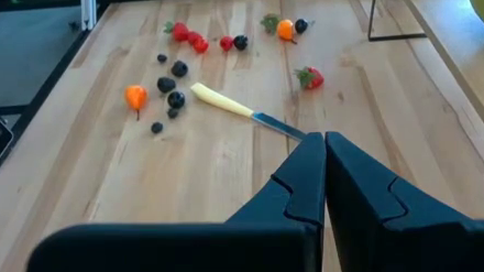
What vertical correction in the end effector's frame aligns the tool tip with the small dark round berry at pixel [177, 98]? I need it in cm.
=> 13.0 cm down.
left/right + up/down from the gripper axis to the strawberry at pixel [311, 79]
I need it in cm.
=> 1.3 cm to the right, then 11.1 cm down.
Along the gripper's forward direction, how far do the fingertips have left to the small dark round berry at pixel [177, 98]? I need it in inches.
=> Roughly 14.5 in.
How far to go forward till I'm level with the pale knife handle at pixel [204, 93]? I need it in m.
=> Roughly 0.387 m.
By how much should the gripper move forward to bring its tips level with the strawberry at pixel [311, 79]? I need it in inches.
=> Roughly 15.5 in.
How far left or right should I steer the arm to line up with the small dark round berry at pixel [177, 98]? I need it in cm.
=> 17.5 cm to the left.
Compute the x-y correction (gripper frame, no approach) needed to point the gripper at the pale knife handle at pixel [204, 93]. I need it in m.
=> 0.142 m to the left, then 0.129 m down.
